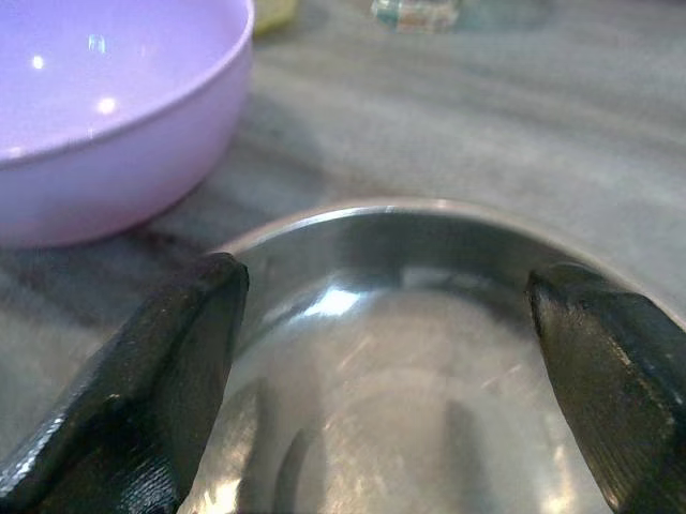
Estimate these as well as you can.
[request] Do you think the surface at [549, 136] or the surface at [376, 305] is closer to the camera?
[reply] the surface at [376, 305]
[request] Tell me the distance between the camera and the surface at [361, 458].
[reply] 4.5 in
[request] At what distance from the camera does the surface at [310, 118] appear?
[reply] 8.4 in
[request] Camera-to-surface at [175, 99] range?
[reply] 4.1 in
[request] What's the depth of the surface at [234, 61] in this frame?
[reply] 4.7 in
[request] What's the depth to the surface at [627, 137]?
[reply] 8.4 in
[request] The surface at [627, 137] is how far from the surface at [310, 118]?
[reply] 6.1 in
